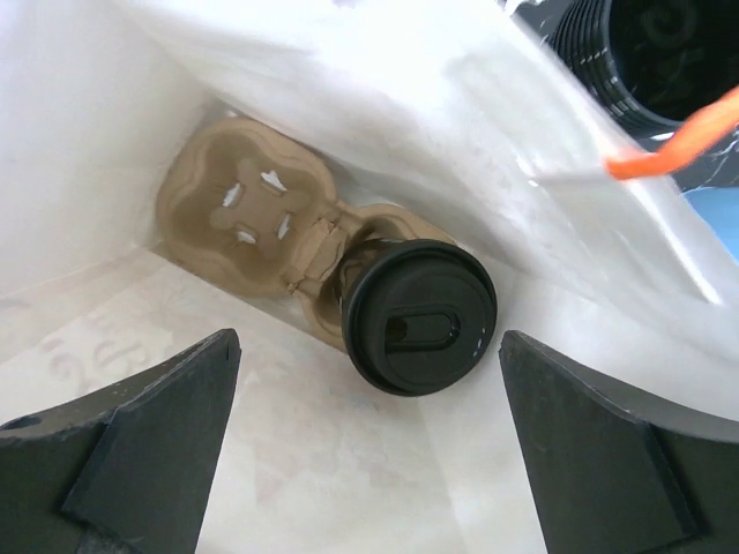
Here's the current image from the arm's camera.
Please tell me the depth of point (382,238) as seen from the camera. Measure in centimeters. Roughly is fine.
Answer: 31 centimeters.
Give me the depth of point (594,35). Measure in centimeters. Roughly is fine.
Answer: 21 centimeters.
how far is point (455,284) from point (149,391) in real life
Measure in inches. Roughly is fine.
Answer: 6 inches.
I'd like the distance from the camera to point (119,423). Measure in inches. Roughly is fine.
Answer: 3 inches.
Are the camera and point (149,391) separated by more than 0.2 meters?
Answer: No.
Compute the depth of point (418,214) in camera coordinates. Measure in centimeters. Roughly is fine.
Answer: 30 centimeters.
